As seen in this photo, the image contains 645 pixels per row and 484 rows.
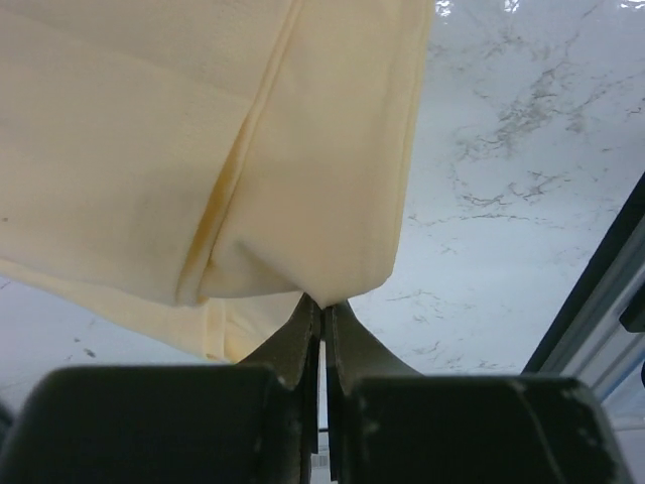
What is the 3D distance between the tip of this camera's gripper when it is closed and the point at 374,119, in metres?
0.072

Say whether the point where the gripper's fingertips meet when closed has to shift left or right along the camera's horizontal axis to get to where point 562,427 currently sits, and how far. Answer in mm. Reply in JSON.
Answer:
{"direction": "right", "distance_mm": 20}

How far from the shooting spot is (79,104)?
15.4 cm

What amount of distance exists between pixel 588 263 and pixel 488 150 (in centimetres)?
12.3

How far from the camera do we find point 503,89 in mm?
166

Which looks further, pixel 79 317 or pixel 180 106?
pixel 79 317

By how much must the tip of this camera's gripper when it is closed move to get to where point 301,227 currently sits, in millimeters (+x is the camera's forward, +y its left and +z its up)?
(17, 9, 25)

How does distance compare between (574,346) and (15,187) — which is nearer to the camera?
(15,187)

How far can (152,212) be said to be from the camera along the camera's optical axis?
183mm

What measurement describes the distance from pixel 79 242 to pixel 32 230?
20 mm

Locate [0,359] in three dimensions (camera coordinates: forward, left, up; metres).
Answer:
(0.259, 0.217, -0.077)

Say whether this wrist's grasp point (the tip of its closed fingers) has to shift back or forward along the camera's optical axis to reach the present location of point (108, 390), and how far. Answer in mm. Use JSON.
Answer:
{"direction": "back", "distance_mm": 116}

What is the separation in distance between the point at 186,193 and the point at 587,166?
0.642 feet

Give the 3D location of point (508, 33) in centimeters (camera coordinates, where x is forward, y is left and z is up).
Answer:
(15.1, -7.0, 8.1)

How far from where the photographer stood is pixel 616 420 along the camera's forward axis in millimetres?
416

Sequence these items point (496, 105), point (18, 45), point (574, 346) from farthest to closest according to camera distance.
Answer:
point (574, 346)
point (496, 105)
point (18, 45)

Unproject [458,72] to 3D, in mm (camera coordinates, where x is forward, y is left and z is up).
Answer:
(160, -53, 70)

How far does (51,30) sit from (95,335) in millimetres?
183

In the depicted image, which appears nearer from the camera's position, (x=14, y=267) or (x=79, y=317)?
(x=14, y=267)

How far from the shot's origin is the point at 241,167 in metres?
0.172

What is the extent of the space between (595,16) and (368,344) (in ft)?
0.512

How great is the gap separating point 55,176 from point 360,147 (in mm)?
134

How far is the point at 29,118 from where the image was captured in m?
0.156

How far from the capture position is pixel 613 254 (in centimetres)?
24.8

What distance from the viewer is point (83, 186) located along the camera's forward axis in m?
0.175

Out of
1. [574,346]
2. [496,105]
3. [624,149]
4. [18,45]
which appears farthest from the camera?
[574,346]

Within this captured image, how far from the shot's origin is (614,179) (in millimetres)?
204
